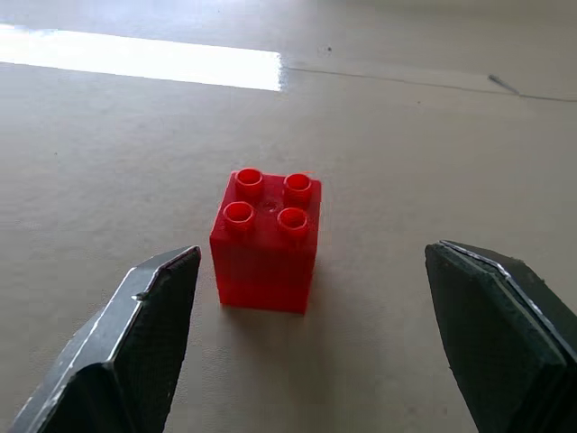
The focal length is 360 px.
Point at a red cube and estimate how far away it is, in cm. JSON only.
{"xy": [265, 230], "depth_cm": 10.4}
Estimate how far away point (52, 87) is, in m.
0.20
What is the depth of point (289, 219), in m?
0.10
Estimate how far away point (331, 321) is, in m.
0.12
